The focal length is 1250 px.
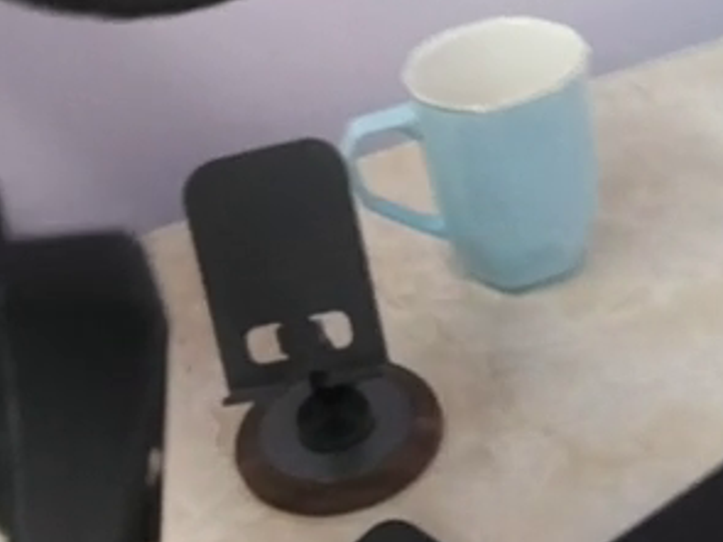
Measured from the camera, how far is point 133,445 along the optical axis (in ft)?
0.462

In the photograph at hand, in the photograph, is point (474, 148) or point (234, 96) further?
point (234, 96)

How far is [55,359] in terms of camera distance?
0.143 m

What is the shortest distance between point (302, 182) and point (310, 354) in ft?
0.227

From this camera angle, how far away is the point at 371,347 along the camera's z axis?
0.500 m

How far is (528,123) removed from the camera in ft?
1.776

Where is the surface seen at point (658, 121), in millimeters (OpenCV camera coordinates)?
(168, -85, 708)

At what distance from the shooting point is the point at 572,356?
569mm

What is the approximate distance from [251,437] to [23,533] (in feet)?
1.408

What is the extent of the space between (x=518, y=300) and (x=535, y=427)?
0.088m

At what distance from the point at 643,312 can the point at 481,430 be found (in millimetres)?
102

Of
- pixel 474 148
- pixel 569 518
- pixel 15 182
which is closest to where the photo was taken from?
pixel 569 518

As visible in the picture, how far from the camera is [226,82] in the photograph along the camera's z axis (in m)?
0.740

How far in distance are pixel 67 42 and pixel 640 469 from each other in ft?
1.310

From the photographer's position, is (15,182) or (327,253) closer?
(327,253)

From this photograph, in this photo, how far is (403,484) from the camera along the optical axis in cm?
52.4

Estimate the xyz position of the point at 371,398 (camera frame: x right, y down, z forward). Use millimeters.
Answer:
(5, 57, 559)

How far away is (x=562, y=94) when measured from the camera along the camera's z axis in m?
0.542

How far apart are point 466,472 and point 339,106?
0.314 metres

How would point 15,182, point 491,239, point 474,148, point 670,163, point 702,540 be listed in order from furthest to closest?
1. point 15,182
2. point 670,163
3. point 491,239
4. point 474,148
5. point 702,540

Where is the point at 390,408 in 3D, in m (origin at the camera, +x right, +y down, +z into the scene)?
(0.013, 0.060, 0.551)

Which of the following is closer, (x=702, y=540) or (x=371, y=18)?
(x=702, y=540)

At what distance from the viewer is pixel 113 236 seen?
15.8cm
